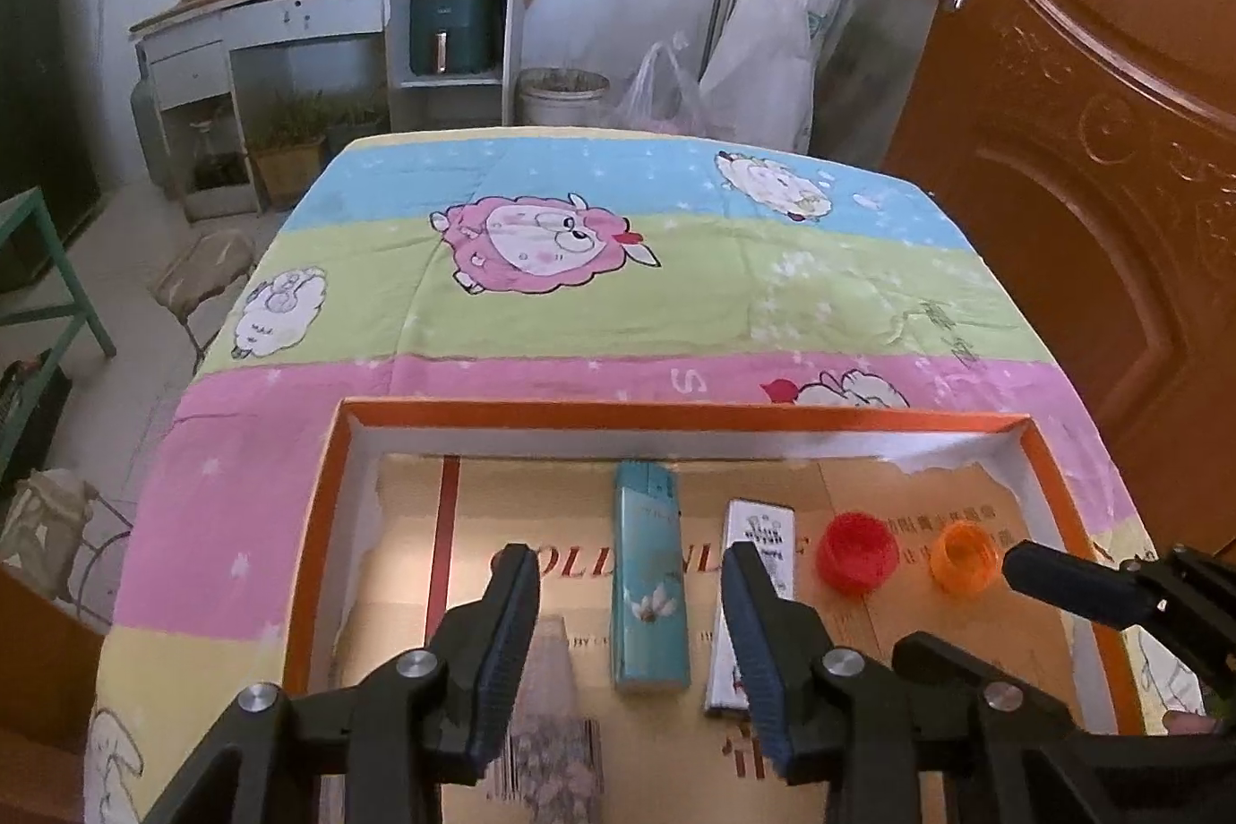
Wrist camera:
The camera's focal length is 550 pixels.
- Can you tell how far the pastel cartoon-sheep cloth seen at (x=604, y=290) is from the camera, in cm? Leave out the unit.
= 28.0
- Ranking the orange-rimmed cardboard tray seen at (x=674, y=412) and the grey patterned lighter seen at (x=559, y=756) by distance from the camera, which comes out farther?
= orange-rimmed cardboard tray
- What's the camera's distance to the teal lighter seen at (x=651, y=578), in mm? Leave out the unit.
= 167
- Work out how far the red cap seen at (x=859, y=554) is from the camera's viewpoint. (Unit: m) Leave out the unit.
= 0.183
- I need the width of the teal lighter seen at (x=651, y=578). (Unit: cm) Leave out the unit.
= 2.2
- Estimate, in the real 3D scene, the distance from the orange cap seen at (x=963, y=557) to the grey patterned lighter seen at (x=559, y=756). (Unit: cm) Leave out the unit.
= 17.0
